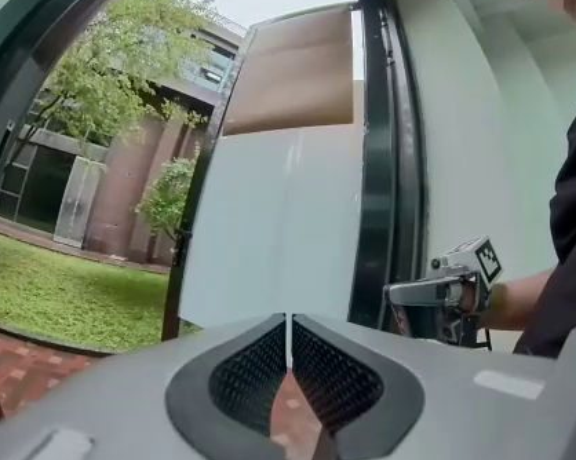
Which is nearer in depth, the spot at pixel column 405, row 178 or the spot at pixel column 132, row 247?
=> The spot at pixel column 405, row 178
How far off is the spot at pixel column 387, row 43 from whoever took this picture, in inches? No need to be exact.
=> 24 inches
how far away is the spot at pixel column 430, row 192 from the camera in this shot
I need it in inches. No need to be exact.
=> 21 inches
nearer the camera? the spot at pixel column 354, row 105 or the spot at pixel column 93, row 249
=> The spot at pixel column 354, row 105
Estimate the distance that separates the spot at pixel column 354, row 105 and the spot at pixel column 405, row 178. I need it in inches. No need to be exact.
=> 12 inches
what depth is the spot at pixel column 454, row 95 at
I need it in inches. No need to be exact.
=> 21 inches
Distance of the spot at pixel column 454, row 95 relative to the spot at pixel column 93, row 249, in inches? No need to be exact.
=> 263 inches
